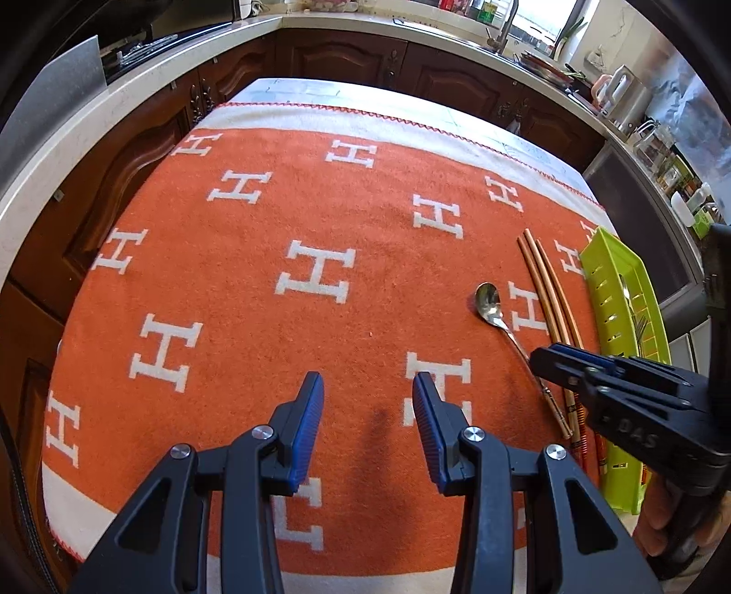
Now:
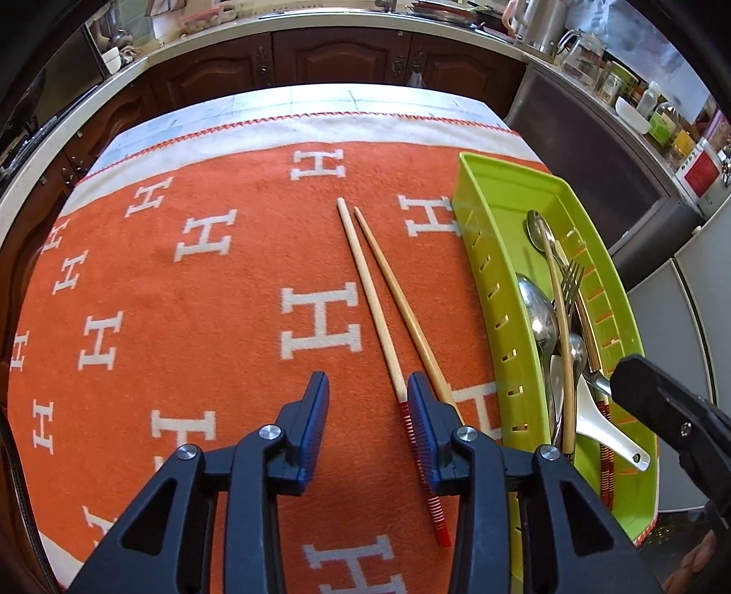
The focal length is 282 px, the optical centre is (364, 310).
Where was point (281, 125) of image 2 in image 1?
[463, 145]
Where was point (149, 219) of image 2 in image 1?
[363, 174]
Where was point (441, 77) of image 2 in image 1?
[533, 131]
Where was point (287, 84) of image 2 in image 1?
[405, 93]
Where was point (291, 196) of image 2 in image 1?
[494, 212]
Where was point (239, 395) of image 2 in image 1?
[488, 350]
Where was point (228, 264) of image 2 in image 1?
[464, 247]
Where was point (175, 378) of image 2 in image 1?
[431, 327]
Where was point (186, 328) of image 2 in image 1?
[439, 287]
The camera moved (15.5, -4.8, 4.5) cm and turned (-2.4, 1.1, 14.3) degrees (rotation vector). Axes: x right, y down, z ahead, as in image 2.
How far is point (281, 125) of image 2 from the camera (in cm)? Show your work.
Match in image 1: (463, 145)
Lens distortion: too large to triangulate
Estimated depth ≈ 25.4 cm
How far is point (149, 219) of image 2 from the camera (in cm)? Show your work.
Match in image 1: (363, 174)
Lens distortion: too large to triangulate
Estimated depth ≈ 18.7 cm
